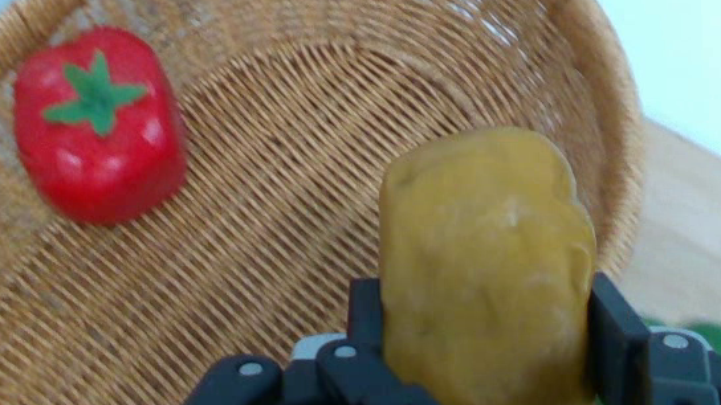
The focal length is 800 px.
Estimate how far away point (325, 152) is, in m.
0.385
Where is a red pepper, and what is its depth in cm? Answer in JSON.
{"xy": [97, 127], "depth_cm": 34.0}
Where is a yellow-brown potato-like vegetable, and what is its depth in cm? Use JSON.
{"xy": [488, 273], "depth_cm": 16.1}
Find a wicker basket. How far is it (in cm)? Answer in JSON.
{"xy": [257, 253], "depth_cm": 36.8}
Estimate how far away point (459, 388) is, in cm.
16.1
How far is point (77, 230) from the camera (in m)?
0.381
